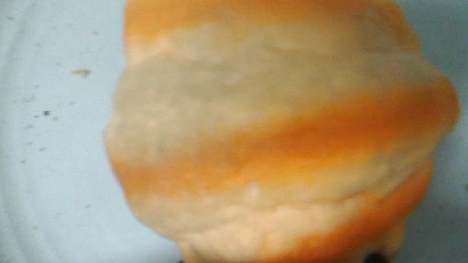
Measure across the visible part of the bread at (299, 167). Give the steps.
True size ≈ 7.0 cm
Edges: (115, 96), (411, 210)
Apparent size = √((411 - 115)² + (210 - 96)²) = 317 px
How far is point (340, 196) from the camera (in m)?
0.091
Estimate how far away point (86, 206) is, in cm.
13.8
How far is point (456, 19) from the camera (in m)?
0.140
